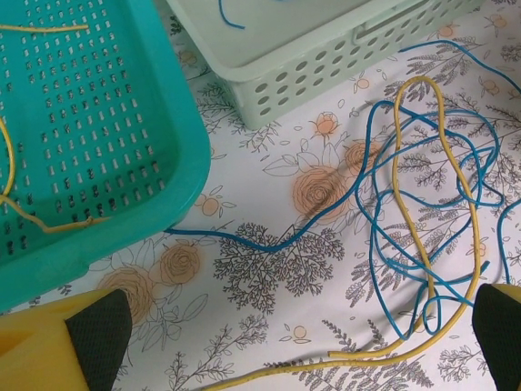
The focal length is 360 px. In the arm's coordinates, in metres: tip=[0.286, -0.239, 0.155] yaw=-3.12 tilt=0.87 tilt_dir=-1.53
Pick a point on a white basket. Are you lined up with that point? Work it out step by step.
White basket: pixel (300, 45)
Spot straight below the gripper: (304, 318)
Gap right in the image ≈ 0.001 m
Gap up in the image ≈ 0.137 m
Image right, in the arm's axes = (cos(yaw), sin(yaw)) = (cos(-3.12), sin(-3.12)) = (-1.000, -0.022)
Image up, in the arm's axes = (-sin(yaw), cos(yaw)) = (0.022, -1.000)
Move = gap right · image right + gap up · image up = 0.001 · (-1.000, -0.022) + 0.137 · (0.022, -1.000) = (0.002, -0.137) m
Target = tip + move = (0.286, -0.239) + (0.002, -0.137) = (0.288, -0.376) m
Distance to move = √(0.002² + (-0.137)²) = 0.137 m
Lined up (within 0.02 m)? 0.137 ≥ 0.02, so no
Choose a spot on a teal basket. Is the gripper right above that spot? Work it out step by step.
Teal basket: pixel (100, 114)
Spot straight below the gripper: (304, 318)
Gap right in the image ≈ -0.159 m
Gap up in the image ≈ 0.151 m
Image right, in the arm's axes = (cos(yaw), sin(yaw)) = (cos(-3.12), sin(-3.12)) = (-1.000, -0.022)
Image up, in the arm's axes = (-sin(yaw), cos(yaw)) = (0.022, -1.000)
Move = gap right · image right + gap up · image up = -0.159 · (-1.000, -0.022) + 0.151 · (0.022, -1.000) = (0.162, -0.148) m
Target = tip + move = (0.286, -0.239) + (0.162, -0.148) = (0.448, -0.387) m
Distance to move = √(0.162² + (-0.148)²) = 0.219 m
Lined up (within 0.02 m)? 0.219 ≥ 0.02, so no
